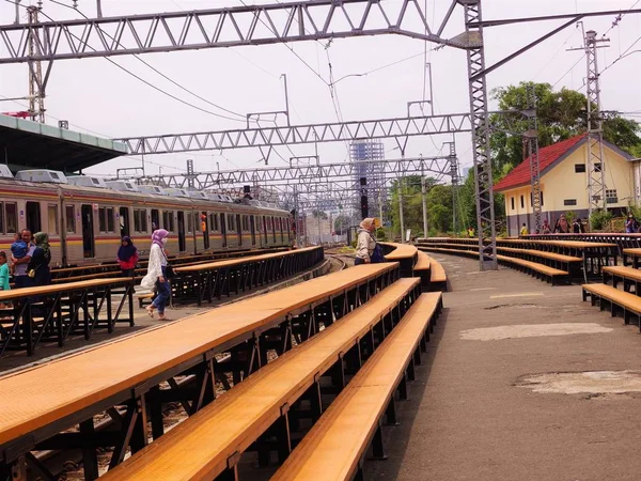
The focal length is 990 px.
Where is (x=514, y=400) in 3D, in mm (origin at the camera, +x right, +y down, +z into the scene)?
(1540, 1268, 7836)

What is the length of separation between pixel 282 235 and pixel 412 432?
47.4 meters

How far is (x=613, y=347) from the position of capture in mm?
10336

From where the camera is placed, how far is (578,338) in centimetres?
1130

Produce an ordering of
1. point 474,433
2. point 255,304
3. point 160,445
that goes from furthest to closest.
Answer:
point 255,304, point 474,433, point 160,445

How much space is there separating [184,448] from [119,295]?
23.0 metres

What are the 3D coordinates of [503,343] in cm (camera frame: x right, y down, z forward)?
(211, 119, 1135)

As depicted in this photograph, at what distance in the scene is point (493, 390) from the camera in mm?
8336

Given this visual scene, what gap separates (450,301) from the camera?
1844 cm

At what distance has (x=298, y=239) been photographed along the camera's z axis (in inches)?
2899

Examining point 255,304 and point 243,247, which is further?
point 243,247

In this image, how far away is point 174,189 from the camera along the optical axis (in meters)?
36.8

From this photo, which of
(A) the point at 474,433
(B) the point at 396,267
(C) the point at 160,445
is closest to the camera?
(C) the point at 160,445

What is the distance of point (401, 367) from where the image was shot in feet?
25.6

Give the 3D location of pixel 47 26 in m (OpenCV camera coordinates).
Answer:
(-6.28, -4.93, 22.70)

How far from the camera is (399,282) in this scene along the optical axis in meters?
15.8

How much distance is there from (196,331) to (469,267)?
2560 centimetres

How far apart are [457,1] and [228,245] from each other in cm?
1854

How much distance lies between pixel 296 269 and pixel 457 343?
2698cm

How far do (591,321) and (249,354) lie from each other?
25.9 feet

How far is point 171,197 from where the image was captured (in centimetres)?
3441
